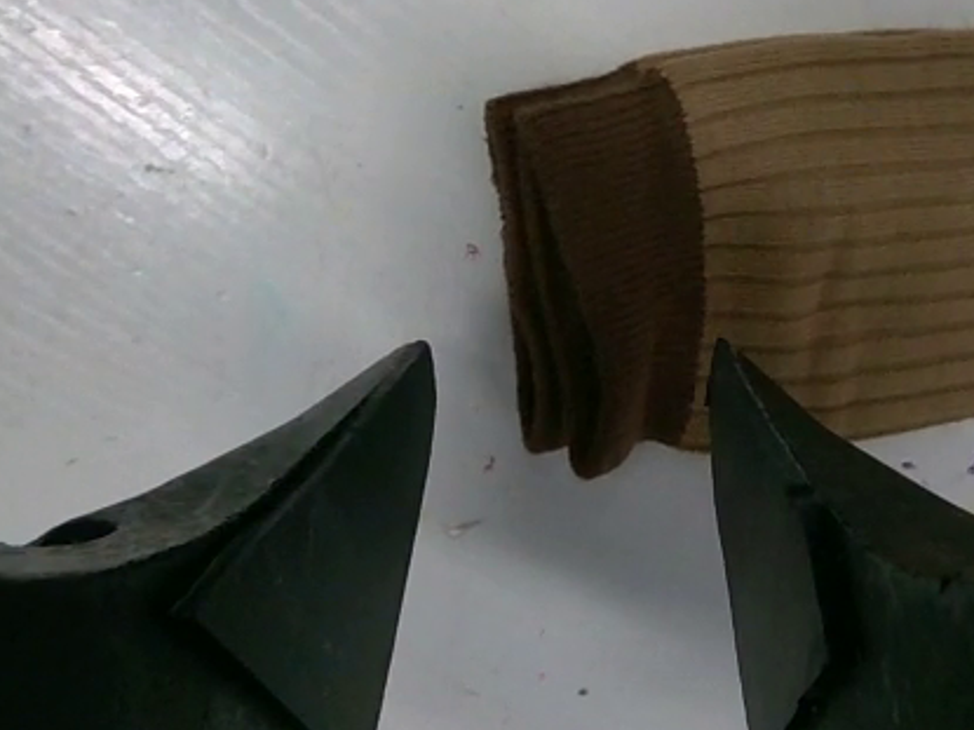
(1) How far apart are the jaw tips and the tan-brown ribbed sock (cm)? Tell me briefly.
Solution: 7.8 cm, roughly.
